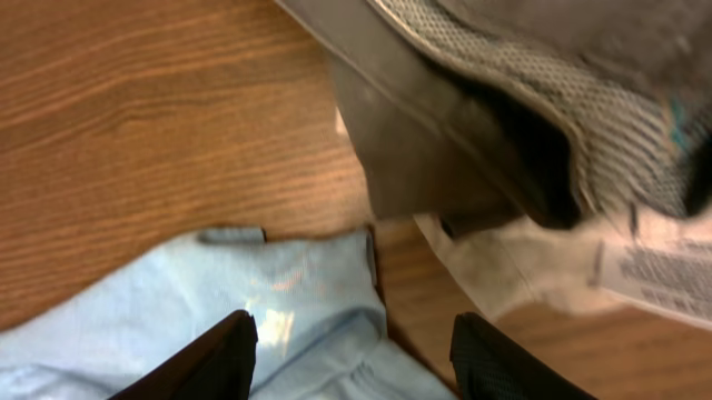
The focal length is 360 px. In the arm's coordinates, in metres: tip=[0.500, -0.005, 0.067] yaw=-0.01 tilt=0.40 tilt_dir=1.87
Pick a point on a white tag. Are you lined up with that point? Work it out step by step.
White tag: at (659, 276)
Where the gripper would land: (373, 267)
Gap right in the image ≈ 0.101 m
Gap up in the image ≈ 0.007 m, ignoring height (the point only appears below the landing spot because of the viewpoint)
Image right, in the arm's axes = (cos(yaw), sin(yaw)) = (cos(-0.01), sin(-0.01)) = (1.000, -0.010)
Image up, in the arm's axes = (-sin(yaw), cos(yaw)) = (0.010, 1.000)
Move = gap right × image right + gap up × image up = 0.101 × (1.000, -0.010) + 0.007 × (0.010, 1.000) = (0.101, 0.006) m
New position = tip + move = (0.500, -0.005) + (0.101, 0.006) = (0.601, 0.001) m
Length of the move = √(0.101² + 0.006²) = 0.101 m
Lined up (within 0.02 m)? 0.101 ≥ 0.02, so no
